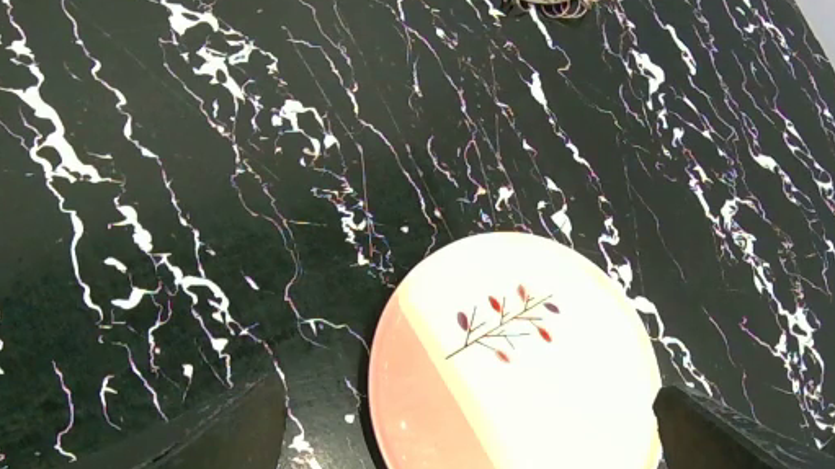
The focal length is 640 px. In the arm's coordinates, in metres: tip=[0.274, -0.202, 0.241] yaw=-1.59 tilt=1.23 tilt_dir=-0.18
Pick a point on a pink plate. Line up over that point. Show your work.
Pink plate: at (515, 383)
Where the gripper would land: (304, 464)
Offset right in the image ~ 0.125 m
Offset up in the image ~ 0.055 m
Image right, in the arm's axes = (cos(yaw), sin(yaw)) = (cos(-1.59), sin(-1.59)) = (-0.019, -1.000)
Image up, in the arm's axes = (-sin(yaw), cos(yaw)) = (1.000, -0.019)
Move = offset right * image right + offset up * image up = 0.125 * (-0.019, -1.000) + 0.055 * (1.000, -0.019) = (0.053, -0.126) m
Goal = tip + move = (0.274, -0.202) + (0.053, -0.126) = (0.327, -0.328) m
Length of the move = sqrt(0.053**2 + (-0.126)**2) = 0.137 m
Lined up already (within 0.02 m)? 0.137 >= 0.02, so no
